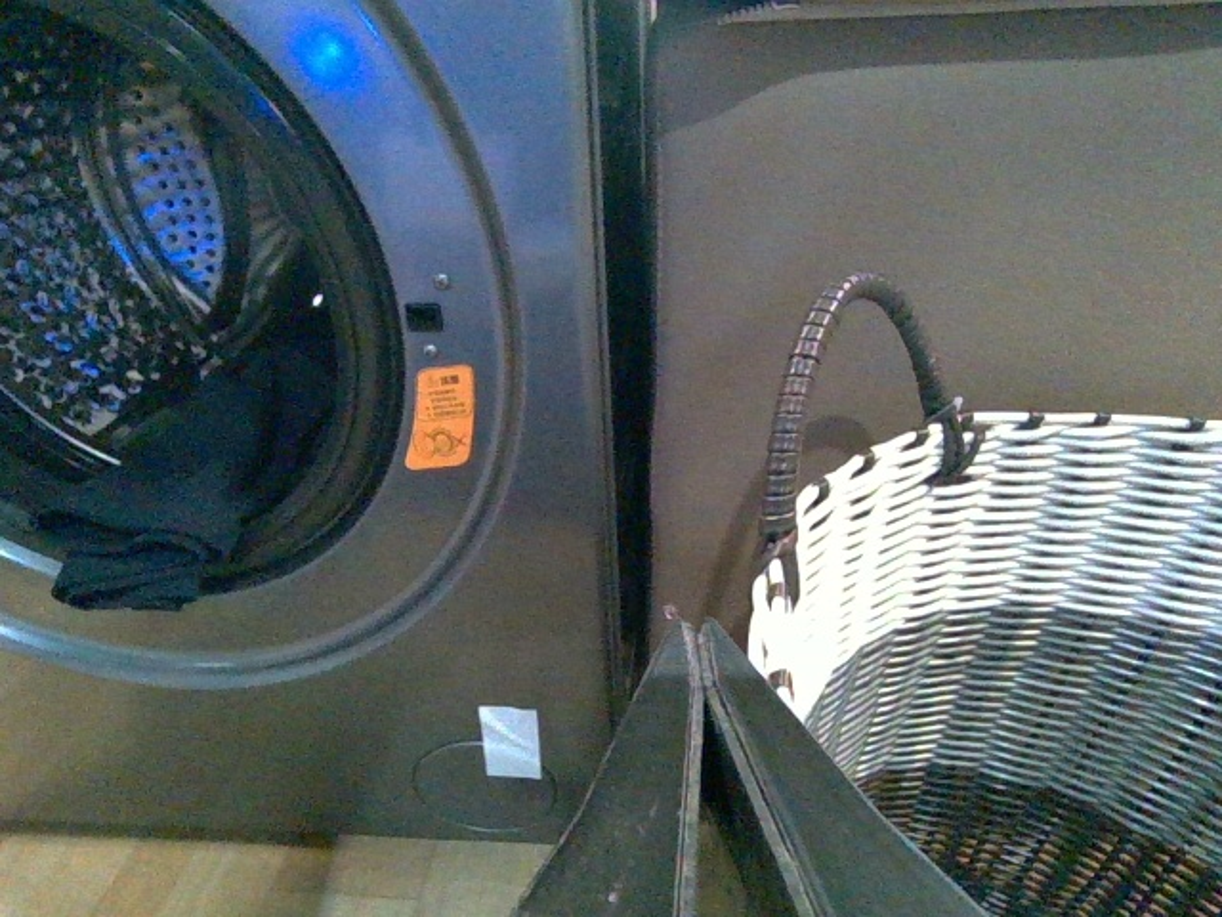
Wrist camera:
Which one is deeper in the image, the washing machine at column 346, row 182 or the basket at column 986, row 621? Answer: basket
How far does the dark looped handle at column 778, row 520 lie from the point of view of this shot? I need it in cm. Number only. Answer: 26.4
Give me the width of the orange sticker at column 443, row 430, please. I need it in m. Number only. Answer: 0.032
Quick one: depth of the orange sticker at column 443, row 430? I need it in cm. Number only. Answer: 42.1
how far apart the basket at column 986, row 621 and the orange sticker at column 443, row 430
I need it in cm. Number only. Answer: 33.2
